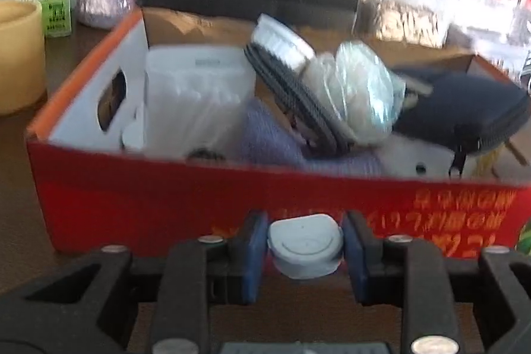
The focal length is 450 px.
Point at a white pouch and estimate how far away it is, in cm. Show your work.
Pixel: (197, 101)
Edge pixels: (198, 149), (200, 45)
Size in the image = √((200 - 198)² + (149 - 45)²) = 104 px
Physical size ≈ 6.2 cm
Distance = focal length × physical size / size in the image = 450 × 6.2 / 104 = 26.8 cm
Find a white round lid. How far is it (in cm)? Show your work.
Pixel: (281, 40)
Edge pixels: (256, 25), (306, 61)
Size in the image = √((306 - 256)² + (61 - 25)²) = 62 px
Physical size ≈ 3.8 cm
Distance = focal length × physical size / size in the image = 450 × 3.8 / 62 = 27.6 cm
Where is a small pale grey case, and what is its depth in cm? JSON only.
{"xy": [305, 245], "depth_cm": 12.1}
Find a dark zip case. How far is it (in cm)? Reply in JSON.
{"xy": [464, 110], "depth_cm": 24.9}
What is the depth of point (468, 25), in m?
0.598
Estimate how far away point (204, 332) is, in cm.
6.3
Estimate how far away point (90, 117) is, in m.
0.241
